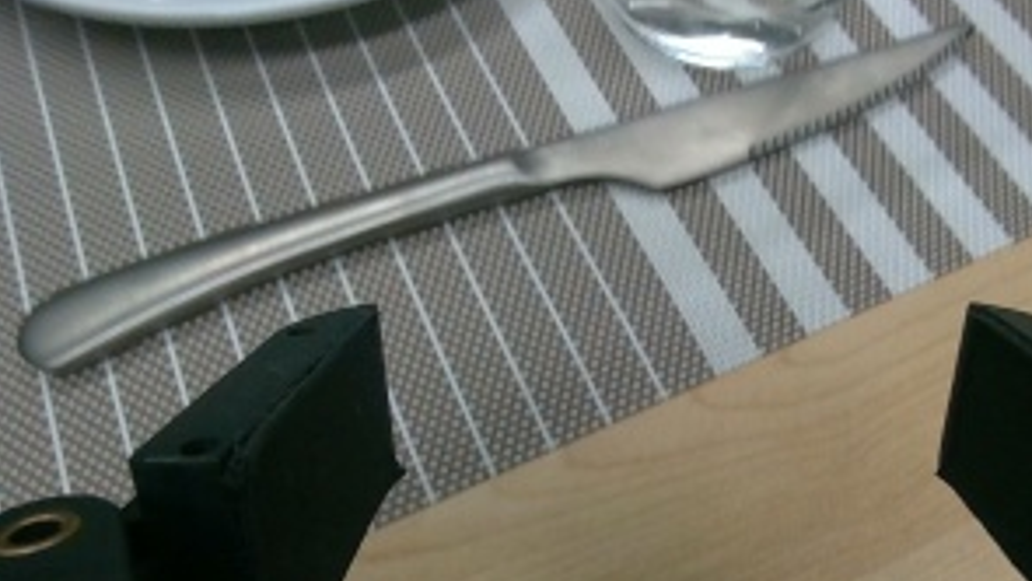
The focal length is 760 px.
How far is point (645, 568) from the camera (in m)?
0.15
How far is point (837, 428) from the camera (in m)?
0.16
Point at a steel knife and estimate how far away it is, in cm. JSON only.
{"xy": [481, 197], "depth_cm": 17.3}
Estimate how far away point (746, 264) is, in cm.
17.3
